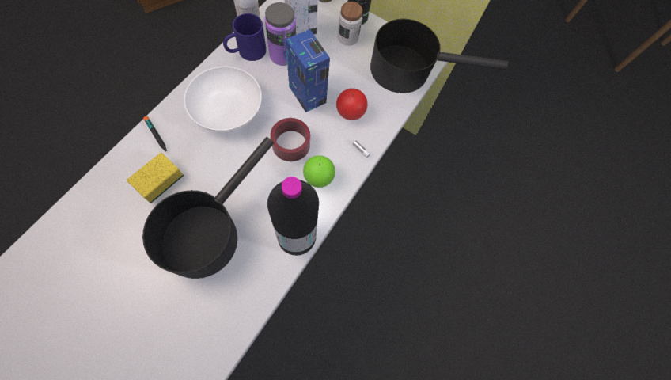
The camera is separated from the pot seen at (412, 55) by 105.4cm.
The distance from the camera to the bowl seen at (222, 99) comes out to 95.7cm.
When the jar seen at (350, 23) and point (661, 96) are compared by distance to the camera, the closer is the jar seen at (350, 23).
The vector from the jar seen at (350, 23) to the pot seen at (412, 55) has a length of 20.5cm.
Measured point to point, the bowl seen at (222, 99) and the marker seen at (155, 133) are 18.4cm apart.
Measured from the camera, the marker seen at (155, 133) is 89.9cm away.
